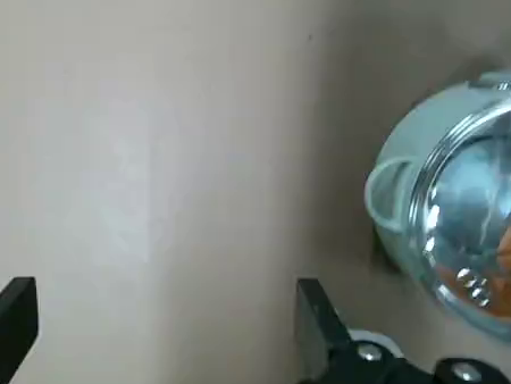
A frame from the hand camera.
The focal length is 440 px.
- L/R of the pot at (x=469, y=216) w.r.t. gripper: right
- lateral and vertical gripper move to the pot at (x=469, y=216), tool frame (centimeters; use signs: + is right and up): (30.6, -7.2)
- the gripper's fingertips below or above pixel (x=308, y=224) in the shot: below
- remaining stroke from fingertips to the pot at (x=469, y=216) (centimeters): 32.1
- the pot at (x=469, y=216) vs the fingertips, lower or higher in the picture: higher
